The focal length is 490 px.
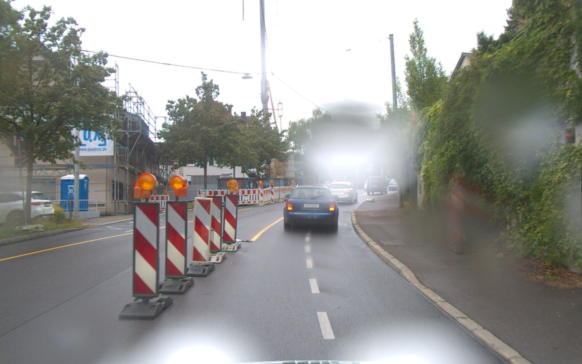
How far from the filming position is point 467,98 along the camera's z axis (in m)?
10.7

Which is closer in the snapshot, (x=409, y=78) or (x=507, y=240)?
(x=507, y=240)

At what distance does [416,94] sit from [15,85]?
51.8ft

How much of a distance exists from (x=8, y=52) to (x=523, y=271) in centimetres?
1124

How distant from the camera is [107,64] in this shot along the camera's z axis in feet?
55.3

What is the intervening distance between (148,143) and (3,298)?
2865 cm

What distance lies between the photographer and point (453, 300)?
642 cm

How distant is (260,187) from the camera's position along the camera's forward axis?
32.2 metres

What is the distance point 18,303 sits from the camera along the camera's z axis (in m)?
6.24

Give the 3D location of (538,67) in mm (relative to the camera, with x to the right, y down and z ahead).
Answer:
(4106, -1796, 8275)

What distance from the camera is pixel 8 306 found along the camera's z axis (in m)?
6.18

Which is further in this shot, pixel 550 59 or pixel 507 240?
pixel 507 240

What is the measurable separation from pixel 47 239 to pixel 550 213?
41.5ft

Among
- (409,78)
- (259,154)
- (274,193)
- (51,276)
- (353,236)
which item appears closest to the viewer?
(51,276)

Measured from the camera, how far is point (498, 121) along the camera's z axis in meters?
8.47

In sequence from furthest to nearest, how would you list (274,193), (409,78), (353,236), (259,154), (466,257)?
(259,154) → (274,193) → (409,78) → (353,236) → (466,257)

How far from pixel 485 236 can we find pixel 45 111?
1388cm

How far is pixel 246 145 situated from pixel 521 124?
33.4 meters

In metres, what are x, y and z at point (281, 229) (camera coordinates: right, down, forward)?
(-0.47, 1.58, 16.13)

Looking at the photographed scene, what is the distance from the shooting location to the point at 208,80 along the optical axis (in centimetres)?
3405

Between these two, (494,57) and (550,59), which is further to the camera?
(494,57)

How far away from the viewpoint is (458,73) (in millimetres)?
11114

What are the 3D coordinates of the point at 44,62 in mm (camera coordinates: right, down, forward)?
(-8030, -3550, 15635)
